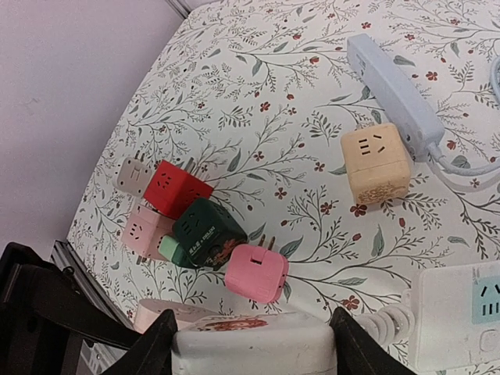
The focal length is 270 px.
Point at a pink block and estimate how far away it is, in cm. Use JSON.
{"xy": [255, 275], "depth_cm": 27.2}
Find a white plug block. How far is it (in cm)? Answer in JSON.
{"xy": [420, 128], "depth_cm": 21.1}
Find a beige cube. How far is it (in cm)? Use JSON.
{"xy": [377, 164], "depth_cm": 21.1}
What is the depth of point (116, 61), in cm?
56.7
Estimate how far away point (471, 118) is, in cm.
22.5
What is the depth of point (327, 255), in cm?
26.1
